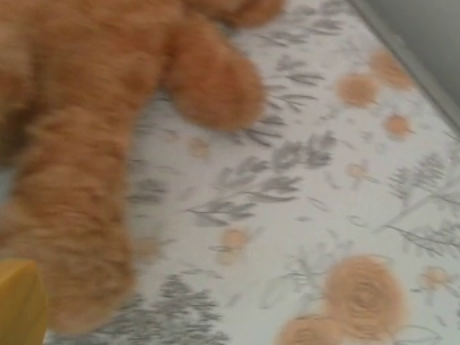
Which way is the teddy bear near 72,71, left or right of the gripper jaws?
Left
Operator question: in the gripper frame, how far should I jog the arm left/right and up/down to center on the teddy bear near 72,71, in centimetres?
10.5 centimetres to the left, 3.7 centimetres down
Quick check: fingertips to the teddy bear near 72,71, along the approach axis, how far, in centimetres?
Around 18.1 centimetres
